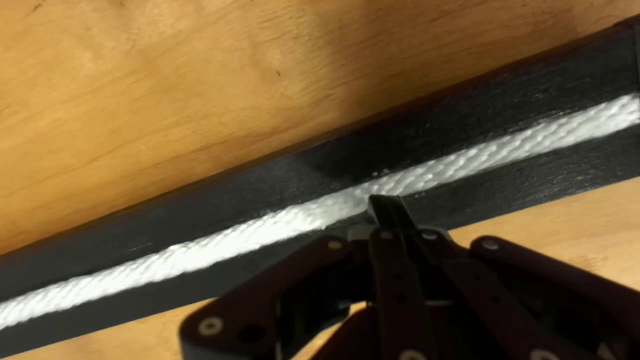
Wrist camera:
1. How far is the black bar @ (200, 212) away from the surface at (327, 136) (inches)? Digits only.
3.1
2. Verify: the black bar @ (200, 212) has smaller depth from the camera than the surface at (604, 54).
no
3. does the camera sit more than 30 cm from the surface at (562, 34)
no
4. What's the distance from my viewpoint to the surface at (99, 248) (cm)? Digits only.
20.8
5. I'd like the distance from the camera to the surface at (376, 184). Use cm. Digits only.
17.2
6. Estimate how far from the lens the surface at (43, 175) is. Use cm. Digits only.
25.7
